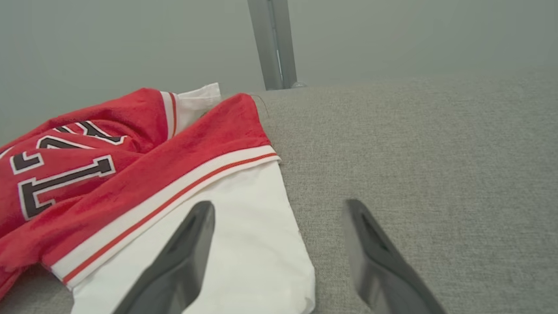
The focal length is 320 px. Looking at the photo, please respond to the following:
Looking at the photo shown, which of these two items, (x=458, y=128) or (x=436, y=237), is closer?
(x=436, y=237)

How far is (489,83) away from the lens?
33.0 centimetres

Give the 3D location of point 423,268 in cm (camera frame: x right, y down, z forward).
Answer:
(7.5, 5.8, 16.4)

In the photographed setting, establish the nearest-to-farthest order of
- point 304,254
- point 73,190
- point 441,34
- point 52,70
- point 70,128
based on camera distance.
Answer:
point 304,254 → point 73,190 → point 70,128 → point 441,34 → point 52,70

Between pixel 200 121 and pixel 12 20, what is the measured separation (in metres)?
0.757

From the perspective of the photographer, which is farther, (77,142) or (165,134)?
(165,134)

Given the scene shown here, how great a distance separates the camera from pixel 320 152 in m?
0.258

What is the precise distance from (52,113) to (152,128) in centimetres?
77.0

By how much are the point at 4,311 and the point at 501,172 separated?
0.328 metres

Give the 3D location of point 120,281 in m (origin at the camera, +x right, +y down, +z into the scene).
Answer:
(-0.093, 0.073, 0.180)

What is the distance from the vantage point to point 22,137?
253 mm

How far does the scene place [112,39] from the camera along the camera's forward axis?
0.699 m

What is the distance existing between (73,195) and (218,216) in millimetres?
100

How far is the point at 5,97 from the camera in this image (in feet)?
2.752

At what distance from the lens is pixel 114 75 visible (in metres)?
0.751

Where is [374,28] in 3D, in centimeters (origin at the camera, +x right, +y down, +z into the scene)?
(18.0, -23.9, 62.7)

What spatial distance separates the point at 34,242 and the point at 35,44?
0.762 meters

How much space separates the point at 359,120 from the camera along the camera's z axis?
292 mm

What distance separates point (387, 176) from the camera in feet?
0.736

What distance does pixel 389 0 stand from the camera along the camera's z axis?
59.5cm

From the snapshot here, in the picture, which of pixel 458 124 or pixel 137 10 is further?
pixel 137 10

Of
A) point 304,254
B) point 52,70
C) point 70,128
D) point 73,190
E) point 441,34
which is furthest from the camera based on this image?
point 52,70

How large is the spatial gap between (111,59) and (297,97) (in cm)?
55.8
